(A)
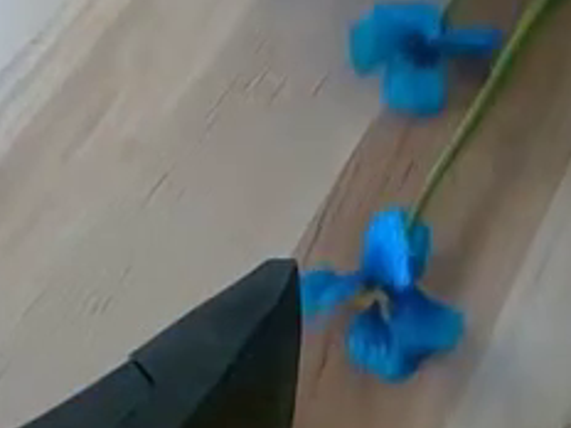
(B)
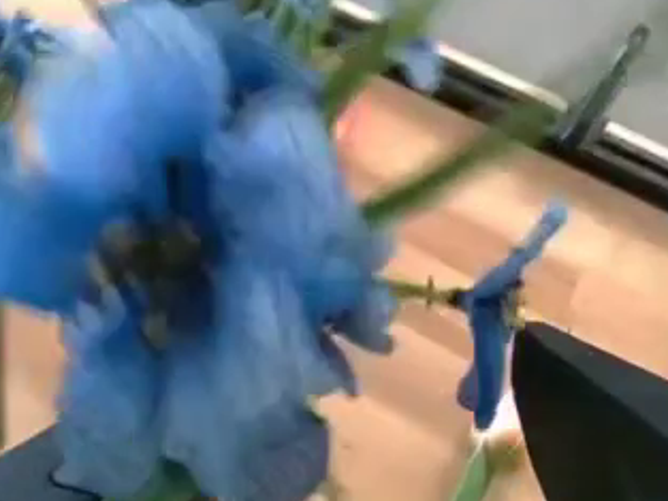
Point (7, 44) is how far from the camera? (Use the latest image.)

~42.4 cm

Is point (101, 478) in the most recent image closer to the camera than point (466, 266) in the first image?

yep

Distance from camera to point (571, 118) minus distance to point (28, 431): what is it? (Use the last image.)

~7.2 cm

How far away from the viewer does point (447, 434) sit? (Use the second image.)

~35.8 cm

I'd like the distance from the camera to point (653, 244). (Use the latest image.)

~40.7 cm

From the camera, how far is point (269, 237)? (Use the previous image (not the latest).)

~17.3 cm

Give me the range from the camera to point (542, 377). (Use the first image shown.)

~15.2 cm

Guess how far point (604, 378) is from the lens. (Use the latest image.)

~8.5 cm

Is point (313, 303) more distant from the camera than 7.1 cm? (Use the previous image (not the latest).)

yep

